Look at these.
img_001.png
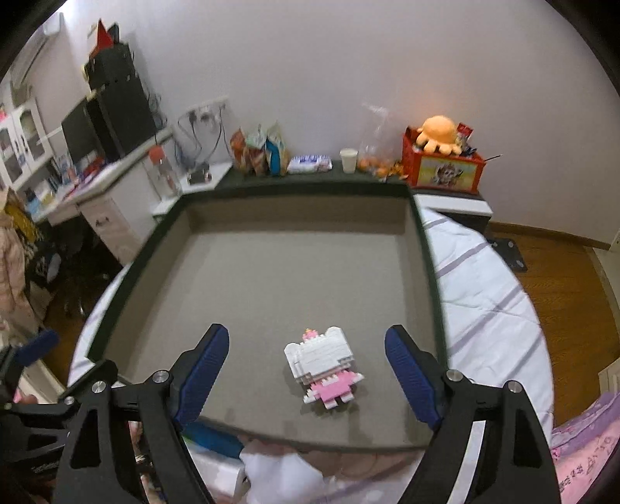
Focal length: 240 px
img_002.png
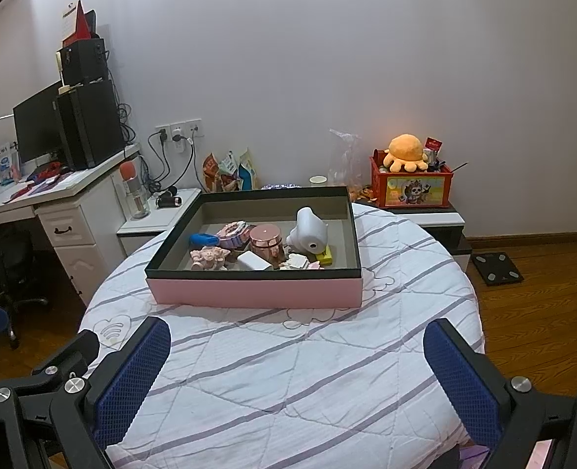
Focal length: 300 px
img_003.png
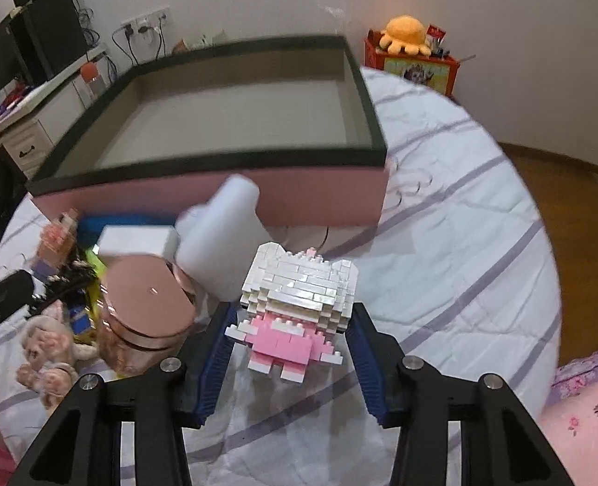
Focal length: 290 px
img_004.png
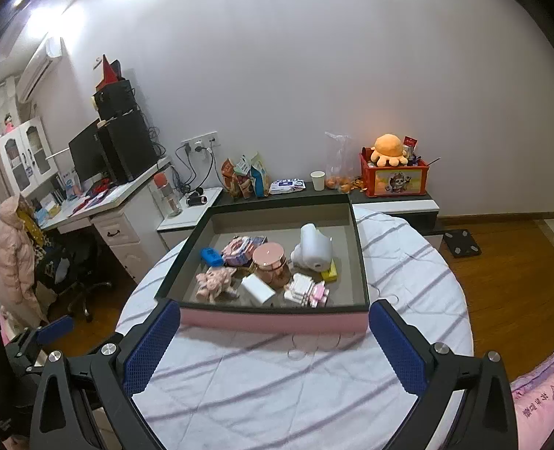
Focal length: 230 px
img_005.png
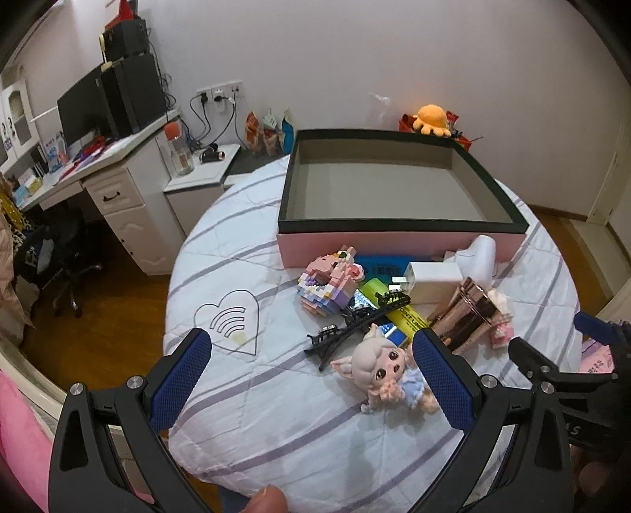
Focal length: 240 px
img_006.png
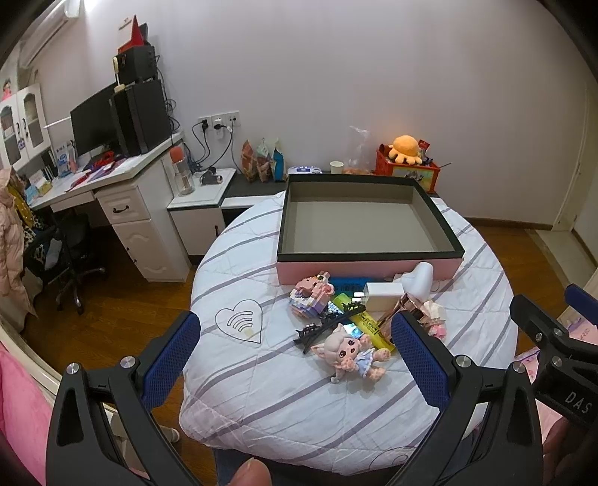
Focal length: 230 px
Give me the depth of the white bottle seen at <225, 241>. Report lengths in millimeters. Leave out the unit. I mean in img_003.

133

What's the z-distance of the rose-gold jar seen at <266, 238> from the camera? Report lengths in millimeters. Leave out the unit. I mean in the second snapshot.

413

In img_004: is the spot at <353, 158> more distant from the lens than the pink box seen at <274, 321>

yes

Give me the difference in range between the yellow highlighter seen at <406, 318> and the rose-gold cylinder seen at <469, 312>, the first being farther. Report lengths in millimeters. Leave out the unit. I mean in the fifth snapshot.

41

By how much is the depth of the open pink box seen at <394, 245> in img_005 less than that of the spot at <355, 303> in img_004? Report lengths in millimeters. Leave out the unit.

52

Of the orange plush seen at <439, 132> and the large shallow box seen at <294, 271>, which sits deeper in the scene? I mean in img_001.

orange plush

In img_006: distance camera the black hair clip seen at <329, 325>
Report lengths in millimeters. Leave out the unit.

259

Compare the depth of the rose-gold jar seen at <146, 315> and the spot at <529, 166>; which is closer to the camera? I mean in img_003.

rose-gold jar seen at <146, 315>

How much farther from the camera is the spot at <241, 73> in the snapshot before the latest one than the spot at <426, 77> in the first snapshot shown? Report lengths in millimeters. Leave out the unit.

223

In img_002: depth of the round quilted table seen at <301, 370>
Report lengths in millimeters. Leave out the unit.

292

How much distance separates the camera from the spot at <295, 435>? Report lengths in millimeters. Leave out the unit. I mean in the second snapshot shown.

228

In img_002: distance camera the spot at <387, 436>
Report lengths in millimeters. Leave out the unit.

214

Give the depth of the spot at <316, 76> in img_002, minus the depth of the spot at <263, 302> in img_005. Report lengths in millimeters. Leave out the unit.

953

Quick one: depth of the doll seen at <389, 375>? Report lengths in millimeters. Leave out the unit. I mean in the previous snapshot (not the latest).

141

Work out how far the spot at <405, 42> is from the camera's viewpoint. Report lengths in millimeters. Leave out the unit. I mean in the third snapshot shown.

763

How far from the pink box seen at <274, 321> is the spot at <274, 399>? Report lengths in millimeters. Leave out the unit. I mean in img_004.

93

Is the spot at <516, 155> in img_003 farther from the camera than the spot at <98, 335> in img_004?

yes

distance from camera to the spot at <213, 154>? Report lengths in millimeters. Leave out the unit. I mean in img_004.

1272

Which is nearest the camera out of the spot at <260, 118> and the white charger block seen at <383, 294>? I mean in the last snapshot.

white charger block seen at <383, 294>

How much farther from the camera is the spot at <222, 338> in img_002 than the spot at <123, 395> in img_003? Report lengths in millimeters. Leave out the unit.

277

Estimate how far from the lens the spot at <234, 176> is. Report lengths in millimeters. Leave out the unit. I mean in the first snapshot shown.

1069

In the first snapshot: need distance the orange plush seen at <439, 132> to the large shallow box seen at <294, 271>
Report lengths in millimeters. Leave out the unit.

851

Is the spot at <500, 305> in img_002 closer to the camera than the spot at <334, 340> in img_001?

no

